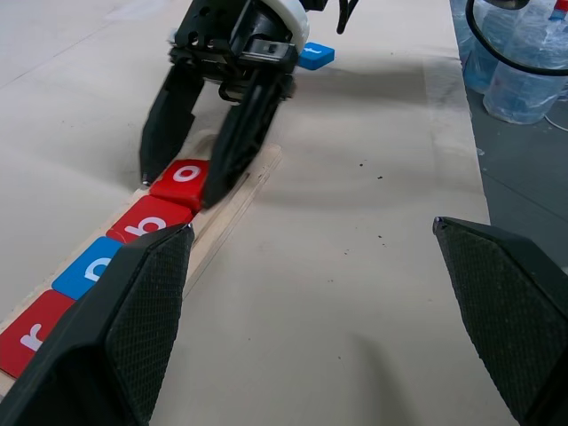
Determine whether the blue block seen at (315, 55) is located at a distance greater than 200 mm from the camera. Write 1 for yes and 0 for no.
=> 1
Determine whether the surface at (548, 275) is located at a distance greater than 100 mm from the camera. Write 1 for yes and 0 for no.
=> 0
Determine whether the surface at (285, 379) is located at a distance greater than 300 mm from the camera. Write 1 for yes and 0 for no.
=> 0
